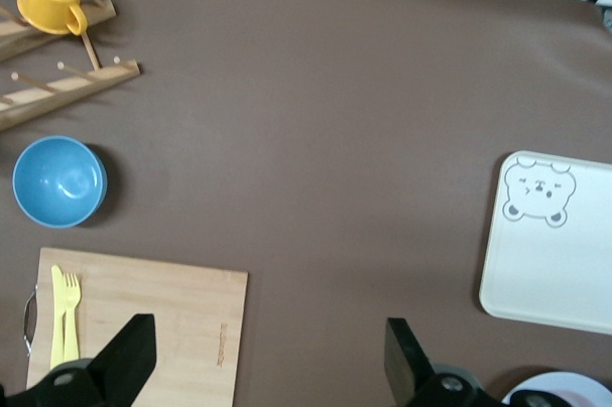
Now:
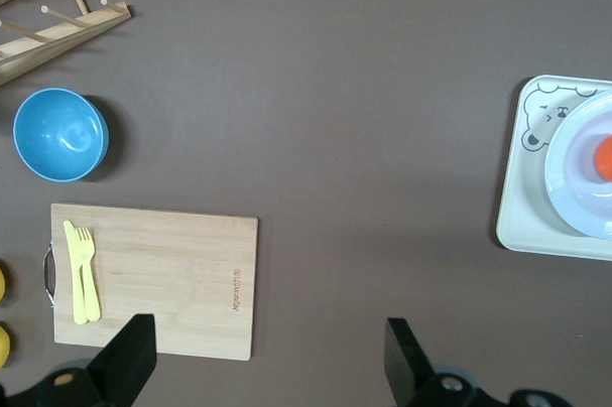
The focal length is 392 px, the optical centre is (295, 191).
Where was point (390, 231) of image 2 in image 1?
[377, 291]
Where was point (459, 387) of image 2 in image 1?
on the gripper
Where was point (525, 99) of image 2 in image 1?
[506, 171]
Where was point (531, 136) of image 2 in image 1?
[512, 206]
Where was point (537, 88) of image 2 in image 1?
[517, 162]
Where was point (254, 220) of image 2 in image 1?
[244, 274]
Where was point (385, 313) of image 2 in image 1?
[369, 375]
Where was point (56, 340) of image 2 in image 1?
hidden
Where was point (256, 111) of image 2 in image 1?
[253, 169]
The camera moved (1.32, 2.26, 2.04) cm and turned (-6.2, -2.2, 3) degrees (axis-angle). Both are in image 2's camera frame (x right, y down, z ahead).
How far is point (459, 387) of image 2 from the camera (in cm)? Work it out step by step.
Same point in image 1: it moves with the camera, so can't triangulate
Depth ~ 10.3 cm
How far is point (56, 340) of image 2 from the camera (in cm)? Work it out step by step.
Same point in image 1: hidden, so can't triangulate
Depth ~ 65.3 cm
